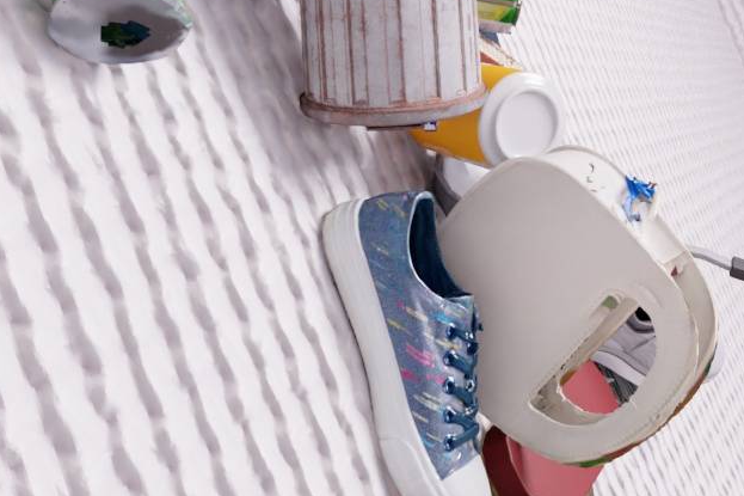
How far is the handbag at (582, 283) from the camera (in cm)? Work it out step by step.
Edges: (541, 155), (616, 458)
True span ≈ 21.8 cm
Apparent span = √((616 − 541)² + (458 − 155)²) = 312 px
Focal length ≈ 1100 px
Depth = focal length × true span ÷ apparent span = 1100 × 21.8 ÷ 312 = 76.9 cm
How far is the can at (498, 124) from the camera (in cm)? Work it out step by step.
Edges: (409, 131), (563, 131)
True span ≈ 12.1 cm
Apparent span = 563 − 409 = 154 px
Depth = focal length × true span ÷ apparent span = 1100 × 12.1 ÷ 154 = 86.4 cm
